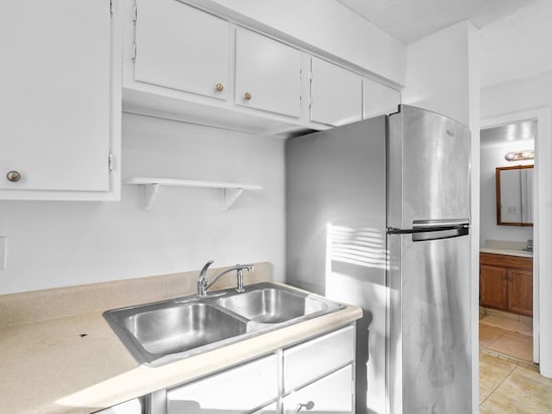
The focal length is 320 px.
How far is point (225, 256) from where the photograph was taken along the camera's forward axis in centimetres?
179

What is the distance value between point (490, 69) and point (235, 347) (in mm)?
3065

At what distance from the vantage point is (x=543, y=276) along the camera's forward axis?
2768 millimetres

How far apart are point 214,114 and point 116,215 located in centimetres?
66

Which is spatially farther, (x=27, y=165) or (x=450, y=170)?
(x=450, y=170)

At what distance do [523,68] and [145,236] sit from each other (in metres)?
3.21

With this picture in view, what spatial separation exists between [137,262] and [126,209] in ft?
0.86

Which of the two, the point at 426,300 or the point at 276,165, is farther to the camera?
the point at 276,165

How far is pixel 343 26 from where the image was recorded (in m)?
1.86

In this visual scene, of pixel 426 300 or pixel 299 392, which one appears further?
pixel 426 300

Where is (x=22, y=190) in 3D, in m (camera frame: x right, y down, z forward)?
(-0.80, -0.05, 0.96)

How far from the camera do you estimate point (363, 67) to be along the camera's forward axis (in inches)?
77.2

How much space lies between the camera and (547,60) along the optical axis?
2.61m

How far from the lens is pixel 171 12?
1227 millimetres

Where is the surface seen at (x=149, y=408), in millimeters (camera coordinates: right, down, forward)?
(-354, 561, 869)

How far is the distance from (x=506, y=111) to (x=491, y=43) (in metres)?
0.84

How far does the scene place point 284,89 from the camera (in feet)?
5.20

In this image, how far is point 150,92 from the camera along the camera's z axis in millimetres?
1196

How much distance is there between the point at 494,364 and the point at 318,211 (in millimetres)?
2496

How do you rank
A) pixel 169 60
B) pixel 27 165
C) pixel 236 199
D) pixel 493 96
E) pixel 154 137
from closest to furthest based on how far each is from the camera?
1. pixel 27 165
2. pixel 169 60
3. pixel 154 137
4. pixel 236 199
5. pixel 493 96

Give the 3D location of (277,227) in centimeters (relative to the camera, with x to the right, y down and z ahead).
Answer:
(0, 13, 204)

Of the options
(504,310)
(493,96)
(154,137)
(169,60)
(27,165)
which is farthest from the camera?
(504,310)

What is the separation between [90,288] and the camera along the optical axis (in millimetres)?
1318
